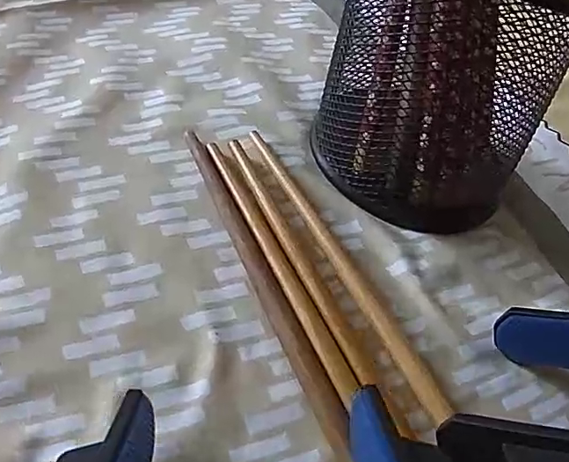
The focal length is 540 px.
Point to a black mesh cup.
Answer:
(449, 90)

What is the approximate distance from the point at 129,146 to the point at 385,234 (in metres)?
0.100

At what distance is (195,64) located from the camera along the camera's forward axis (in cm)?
24.0

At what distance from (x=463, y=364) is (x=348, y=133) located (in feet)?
0.284

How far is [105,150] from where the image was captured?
193mm

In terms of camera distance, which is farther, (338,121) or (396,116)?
(338,121)

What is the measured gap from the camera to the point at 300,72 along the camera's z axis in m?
0.248

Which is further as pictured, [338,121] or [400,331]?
[338,121]

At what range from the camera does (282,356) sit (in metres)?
0.150

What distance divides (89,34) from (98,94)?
0.191 feet

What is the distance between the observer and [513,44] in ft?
0.450

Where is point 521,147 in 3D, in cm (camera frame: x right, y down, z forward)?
(8.5, -3.0, 17.8)

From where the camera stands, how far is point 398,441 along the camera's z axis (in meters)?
0.098

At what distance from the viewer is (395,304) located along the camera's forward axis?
0.551 ft

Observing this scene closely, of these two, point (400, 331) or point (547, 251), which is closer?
point (400, 331)

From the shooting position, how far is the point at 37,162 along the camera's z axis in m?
0.182

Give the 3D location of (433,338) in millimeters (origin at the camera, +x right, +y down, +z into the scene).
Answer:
(46, 33, 162)

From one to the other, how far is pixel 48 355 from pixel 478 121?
0.475 feet
